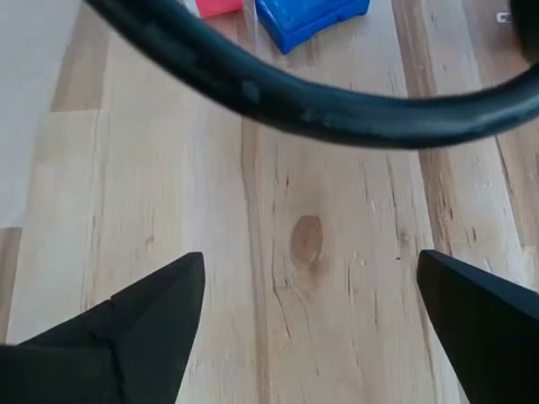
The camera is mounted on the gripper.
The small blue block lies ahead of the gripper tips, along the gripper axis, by 14 cm.
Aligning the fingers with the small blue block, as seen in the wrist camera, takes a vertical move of 8 cm up.
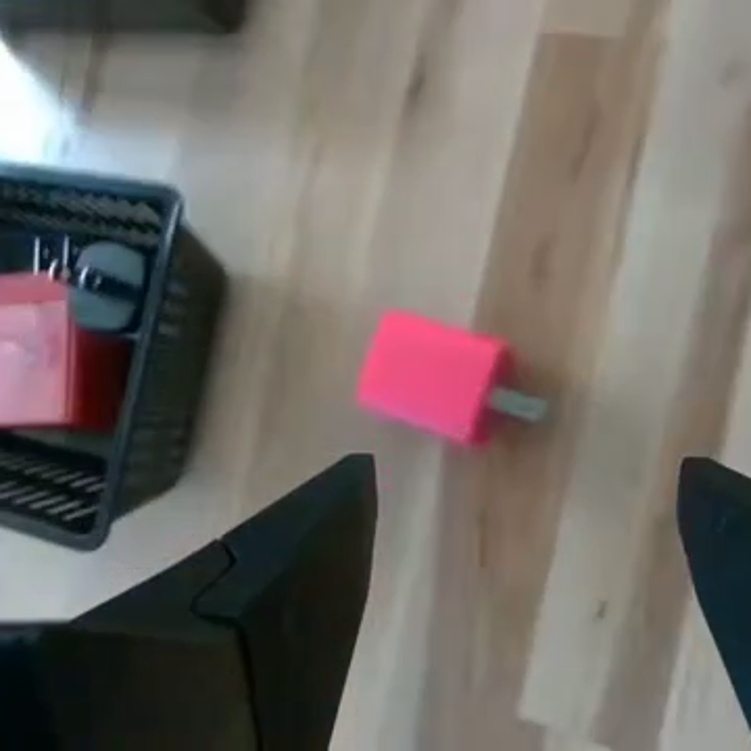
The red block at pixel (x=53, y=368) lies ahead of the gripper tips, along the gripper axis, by 13 cm.
